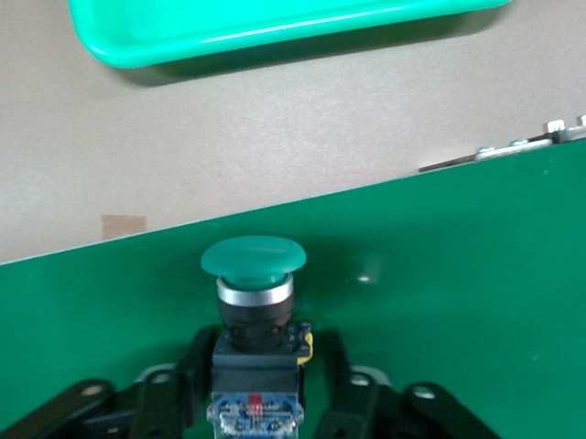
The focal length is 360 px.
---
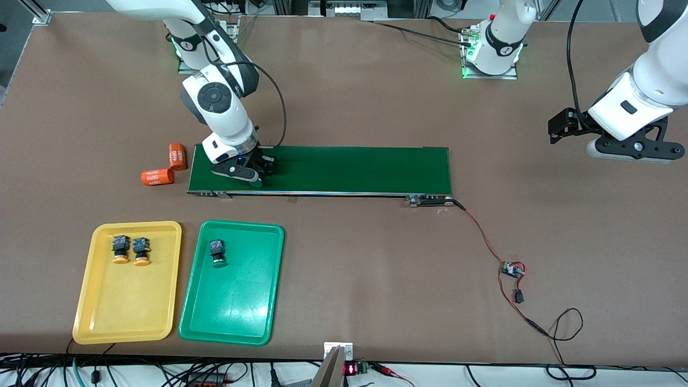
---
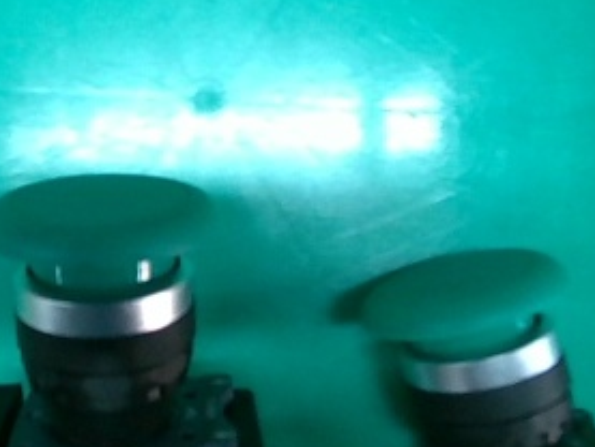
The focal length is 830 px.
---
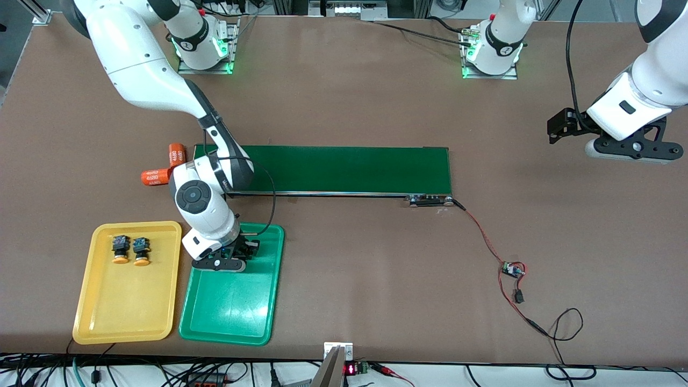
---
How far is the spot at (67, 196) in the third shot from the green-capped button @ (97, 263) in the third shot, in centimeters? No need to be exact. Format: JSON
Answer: {"value_cm": 2}
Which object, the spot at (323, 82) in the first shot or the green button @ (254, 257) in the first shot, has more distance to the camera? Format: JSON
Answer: {"value": "spot at (323, 82) in the first shot"}
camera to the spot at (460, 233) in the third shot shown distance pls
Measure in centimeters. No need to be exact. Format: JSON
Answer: {"value_cm": 19}
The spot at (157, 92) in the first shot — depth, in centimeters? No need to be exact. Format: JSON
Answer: {"value_cm": 22}
